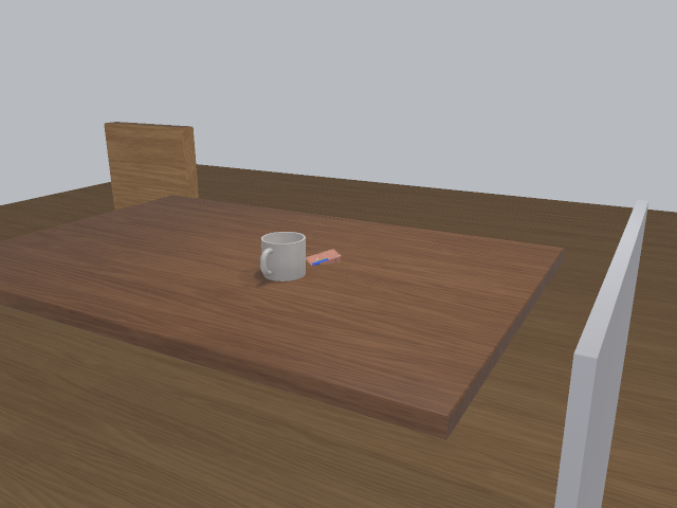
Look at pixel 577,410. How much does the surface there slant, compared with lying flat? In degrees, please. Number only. 90
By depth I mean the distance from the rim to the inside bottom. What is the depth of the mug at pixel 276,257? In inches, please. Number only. 2.5
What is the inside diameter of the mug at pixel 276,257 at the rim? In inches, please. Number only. 2.8
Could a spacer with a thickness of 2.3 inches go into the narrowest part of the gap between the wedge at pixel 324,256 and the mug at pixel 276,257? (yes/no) no
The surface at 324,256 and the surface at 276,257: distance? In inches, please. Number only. 5.7
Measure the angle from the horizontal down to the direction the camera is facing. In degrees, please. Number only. 18
